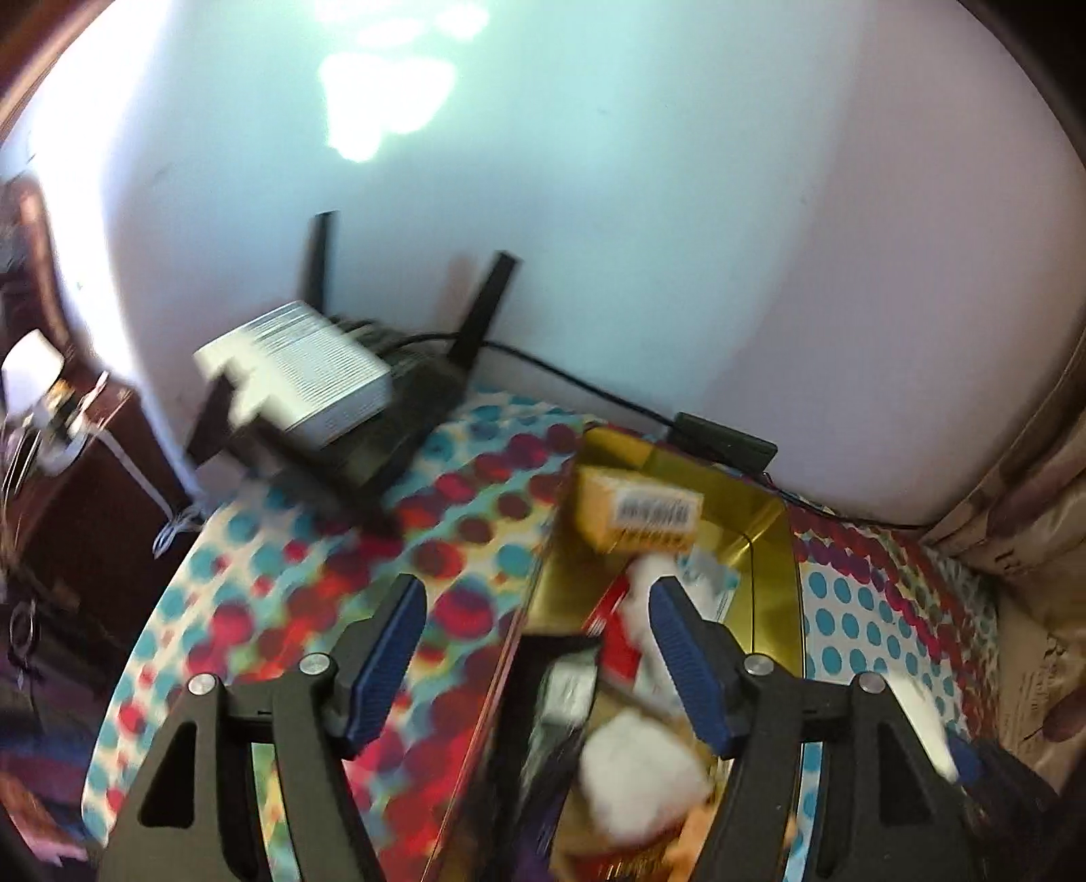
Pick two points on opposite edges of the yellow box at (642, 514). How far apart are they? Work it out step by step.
True span ~ 6.3 cm
Endpoints: (573, 506), (699, 522)
Span in pixels = sqrt((699 - 573)**2 + (522 - 506)**2) = 127 px
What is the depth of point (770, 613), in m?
0.218
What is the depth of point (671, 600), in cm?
10.0
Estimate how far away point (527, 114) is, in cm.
19.2
